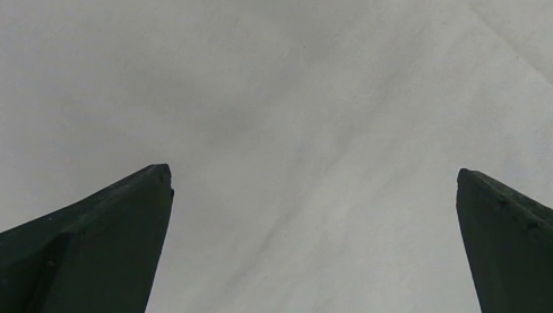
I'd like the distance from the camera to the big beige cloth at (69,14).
0.258m

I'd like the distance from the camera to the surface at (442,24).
0.241m

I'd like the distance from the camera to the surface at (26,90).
0.273m

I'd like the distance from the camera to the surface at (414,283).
0.291m

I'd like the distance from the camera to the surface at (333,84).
0.257m

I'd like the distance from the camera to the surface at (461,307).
0.293m

